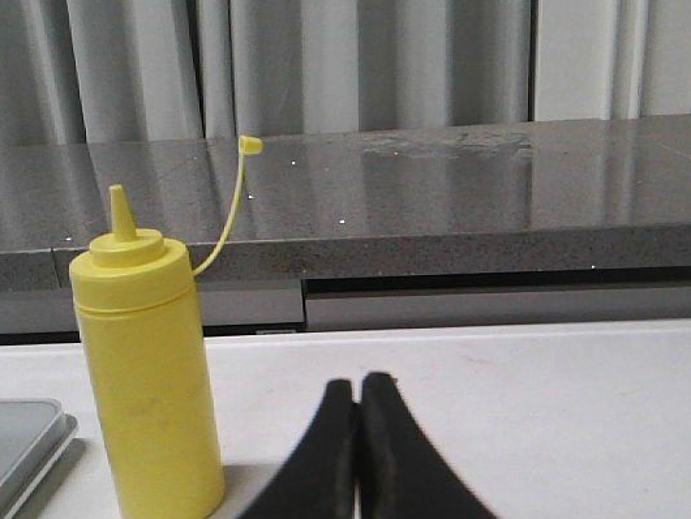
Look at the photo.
What's the depth to pixel (x=338, y=275)?
(1) 23 inches (2) 33 inches
=> (1) 23 inches
Pixel (x=121, y=85) or pixel (x=612, y=304): which one is nearer the camera?
(1) pixel (x=612, y=304) (2) pixel (x=121, y=85)
=> (1) pixel (x=612, y=304)
Which one's nearer, pixel (x=43, y=60) or pixel (x=433, y=517)?
(1) pixel (x=433, y=517) (2) pixel (x=43, y=60)
=> (1) pixel (x=433, y=517)
is pixel (x=586, y=348) closer than 10 inches to the camera
(1) Yes (2) No
=> (2) No
At what distance from the camera does pixel (x=104, y=294) appear?
(1) 52 inches (2) 26 inches (3) 104 inches (4) 13 inches
=> (4) 13 inches
Report the point-to-point distance between pixel (x=433, y=517) and pixel (x=338, y=275).
(1) 20 inches (2) 33 inches
=> (1) 20 inches
